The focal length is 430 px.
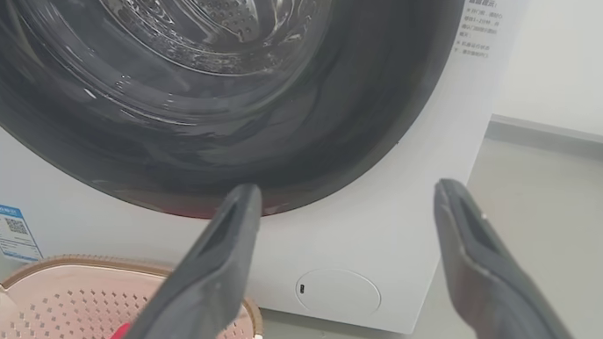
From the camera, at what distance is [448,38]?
273 millimetres

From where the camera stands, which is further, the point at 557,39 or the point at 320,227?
the point at 557,39

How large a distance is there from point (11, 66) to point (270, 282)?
1.087 feet

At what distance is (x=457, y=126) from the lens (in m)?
0.35

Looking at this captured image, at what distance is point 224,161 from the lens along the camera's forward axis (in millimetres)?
411

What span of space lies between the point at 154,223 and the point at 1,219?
0.20 m

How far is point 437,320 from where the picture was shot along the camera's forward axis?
0.57 metres

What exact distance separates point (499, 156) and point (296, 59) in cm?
67.1

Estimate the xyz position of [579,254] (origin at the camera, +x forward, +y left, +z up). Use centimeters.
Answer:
(67.5, -45.6, -14.0)

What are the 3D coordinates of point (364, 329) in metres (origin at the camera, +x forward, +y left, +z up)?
(0.560, -0.081, -0.207)

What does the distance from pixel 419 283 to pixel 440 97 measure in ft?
0.76

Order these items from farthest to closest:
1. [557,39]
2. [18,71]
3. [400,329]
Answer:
[557,39]
[400,329]
[18,71]

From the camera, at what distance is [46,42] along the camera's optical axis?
0.39 meters

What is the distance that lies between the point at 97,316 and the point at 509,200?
67.7cm

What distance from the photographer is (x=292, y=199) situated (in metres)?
0.40

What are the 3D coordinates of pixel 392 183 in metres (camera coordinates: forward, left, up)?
(0.398, -0.085, -0.013)

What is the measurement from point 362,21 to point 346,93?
0.06m

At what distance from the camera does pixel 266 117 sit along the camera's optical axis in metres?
0.38

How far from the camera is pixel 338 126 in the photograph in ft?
1.14

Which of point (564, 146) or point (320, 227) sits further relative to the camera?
point (564, 146)

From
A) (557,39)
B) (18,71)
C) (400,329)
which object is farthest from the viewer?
(557,39)

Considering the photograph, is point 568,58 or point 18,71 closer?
point 18,71

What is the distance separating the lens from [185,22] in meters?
0.44
